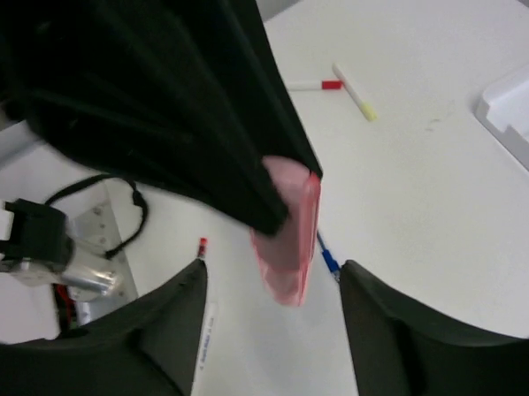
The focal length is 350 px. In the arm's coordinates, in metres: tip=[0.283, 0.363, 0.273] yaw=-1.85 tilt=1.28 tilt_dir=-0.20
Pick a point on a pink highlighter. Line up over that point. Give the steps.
Pink highlighter: at (290, 239)
Where the gripper would land: (274, 266)
Error right in the picture ≈ 0.014 m
Error up in the picture ≈ 0.002 m
Picture right, in the arm's axes = (cos(yaw), sin(yaw)) = (cos(-1.85), sin(-1.85)) = (-0.276, -0.961)
Picture up, in the arm's axes = (-sin(yaw), cos(yaw)) = (0.961, -0.276)
Move = error right × picture right + error up × picture up = 0.014 × (-0.276, -0.961) + 0.002 × (0.961, -0.276) = (-0.002, -0.014) m
New position = tip + move = (0.283, 0.363) + (-0.002, -0.014) = (0.281, 0.349) m
Length of the move = √((-0.002)² + (-0.014)²) = 0.014 m
Lined up before moving (within 0.02 m)? 0.014 < 0.02, so yes
